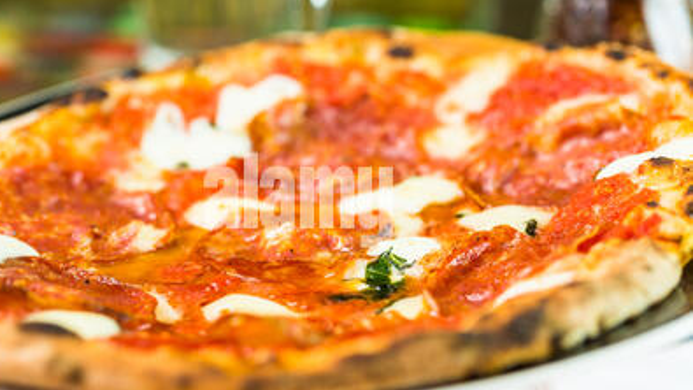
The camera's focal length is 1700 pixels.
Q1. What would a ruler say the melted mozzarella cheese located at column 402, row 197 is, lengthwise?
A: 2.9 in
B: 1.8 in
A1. B: 1.8 in

